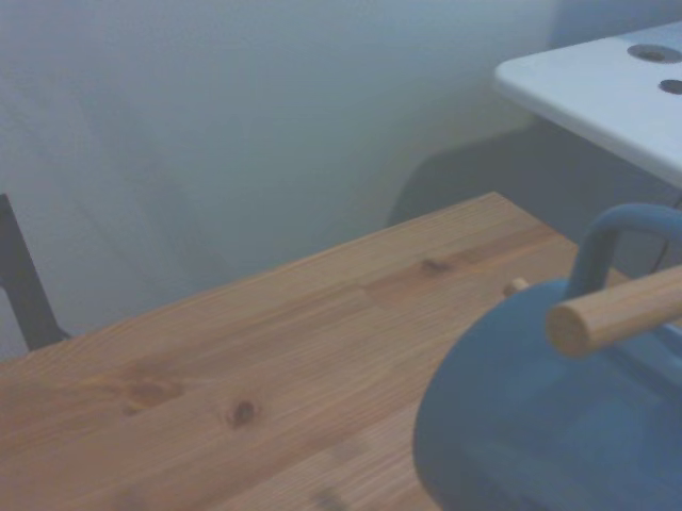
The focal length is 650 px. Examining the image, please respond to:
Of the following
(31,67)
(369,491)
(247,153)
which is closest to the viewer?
(369,491)

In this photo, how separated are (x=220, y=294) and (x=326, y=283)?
0.08 metres

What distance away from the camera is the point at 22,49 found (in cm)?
59.2

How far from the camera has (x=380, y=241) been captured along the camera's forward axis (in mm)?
528

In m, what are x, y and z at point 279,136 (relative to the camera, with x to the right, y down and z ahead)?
(-0.071, -0.147, 0.785)

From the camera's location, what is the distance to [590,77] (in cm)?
77.0

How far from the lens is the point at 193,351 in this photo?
42.6 cm

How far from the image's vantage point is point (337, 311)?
18.16 inches

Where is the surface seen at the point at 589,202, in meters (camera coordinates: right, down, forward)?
(0.473, -0.106, 1.245)

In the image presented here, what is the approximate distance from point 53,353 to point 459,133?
2.251 feet

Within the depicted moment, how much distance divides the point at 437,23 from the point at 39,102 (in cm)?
47.6

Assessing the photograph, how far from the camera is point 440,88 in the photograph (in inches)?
34.93

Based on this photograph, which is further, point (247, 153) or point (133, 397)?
point (247, 153)

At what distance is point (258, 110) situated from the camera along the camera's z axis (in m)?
0.75

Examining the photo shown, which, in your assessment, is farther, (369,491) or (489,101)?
(489,101)

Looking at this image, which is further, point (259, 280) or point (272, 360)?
point (259, 280)

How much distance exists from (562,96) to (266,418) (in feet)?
1.71

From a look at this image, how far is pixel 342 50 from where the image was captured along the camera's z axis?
76.9cm

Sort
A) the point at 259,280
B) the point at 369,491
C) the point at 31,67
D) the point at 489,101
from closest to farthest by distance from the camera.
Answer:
the point at 369,491
the point at 259,280
the point at 31,67
the point at 489,101

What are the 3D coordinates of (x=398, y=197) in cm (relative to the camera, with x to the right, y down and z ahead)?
(8.6, -9.0, 95.6)

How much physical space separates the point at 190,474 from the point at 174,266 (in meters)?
0.48

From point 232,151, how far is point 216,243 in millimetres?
125

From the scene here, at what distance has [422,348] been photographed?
434mm
